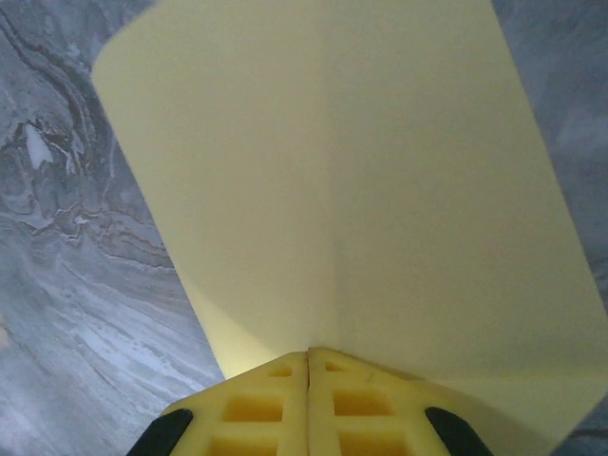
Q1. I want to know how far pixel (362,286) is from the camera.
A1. 0.080 m

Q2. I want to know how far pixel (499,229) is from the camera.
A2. 0.061 m

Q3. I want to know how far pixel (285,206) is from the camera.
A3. 0.086 m

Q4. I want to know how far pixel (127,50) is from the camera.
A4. 0.102 m

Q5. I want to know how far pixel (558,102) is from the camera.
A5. 0.052 m

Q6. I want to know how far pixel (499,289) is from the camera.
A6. 0.064 m

